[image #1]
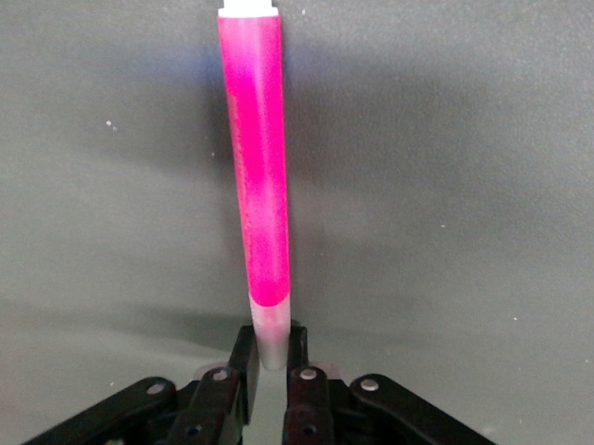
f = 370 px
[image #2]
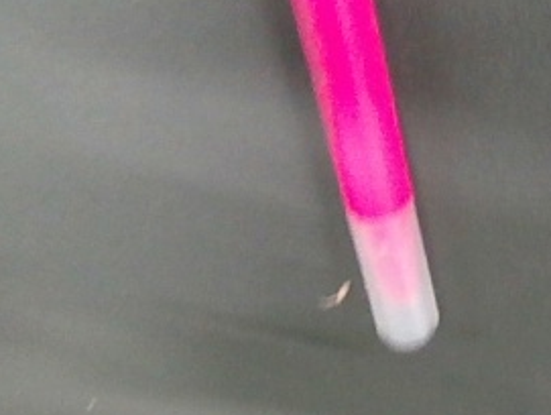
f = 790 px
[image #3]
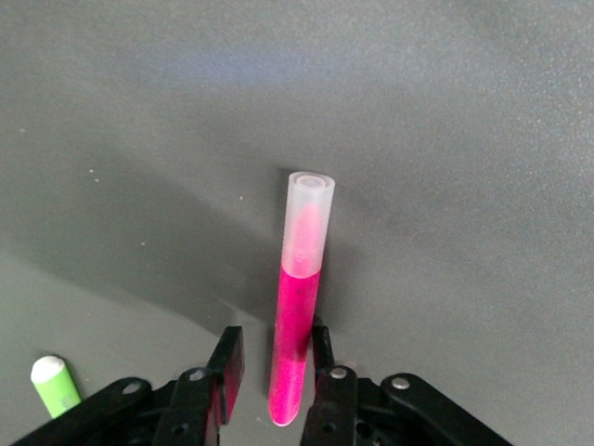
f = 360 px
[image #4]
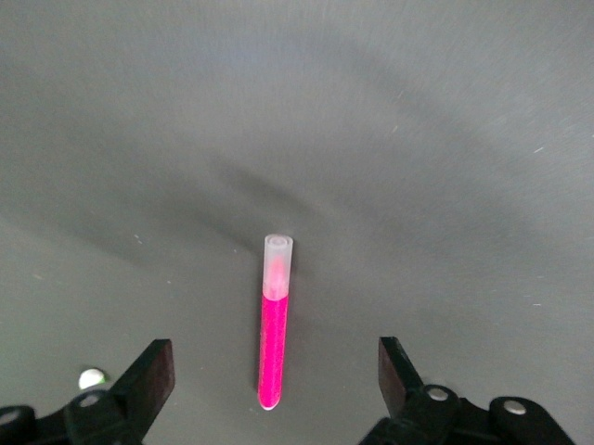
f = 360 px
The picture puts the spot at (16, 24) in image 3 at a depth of 0.116m.
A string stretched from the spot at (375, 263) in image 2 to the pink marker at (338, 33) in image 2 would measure 0.054m.
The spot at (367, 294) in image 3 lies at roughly 0.148m from the camera.
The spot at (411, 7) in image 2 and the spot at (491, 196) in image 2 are 0.048m apart.
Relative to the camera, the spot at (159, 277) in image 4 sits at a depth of 0.227m.
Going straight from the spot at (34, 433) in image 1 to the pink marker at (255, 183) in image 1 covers 0.212m.
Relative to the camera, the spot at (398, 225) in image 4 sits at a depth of 0.194m.
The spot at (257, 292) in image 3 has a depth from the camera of 0.157m.
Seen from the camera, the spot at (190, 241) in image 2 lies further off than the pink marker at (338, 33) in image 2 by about 0.046m.
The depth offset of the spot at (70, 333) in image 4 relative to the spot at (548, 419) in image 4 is 0.164m.
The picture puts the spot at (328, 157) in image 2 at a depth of 0.179m.
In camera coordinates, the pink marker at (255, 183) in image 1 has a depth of 0.108m.
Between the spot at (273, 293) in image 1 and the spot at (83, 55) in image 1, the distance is 0.094m.
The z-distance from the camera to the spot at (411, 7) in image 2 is 0.159m.
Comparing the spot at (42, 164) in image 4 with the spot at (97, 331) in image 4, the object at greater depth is the spot at (97, 331) in image 4.
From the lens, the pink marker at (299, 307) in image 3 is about 0.141m away.
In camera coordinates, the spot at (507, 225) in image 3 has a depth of 0.124m.
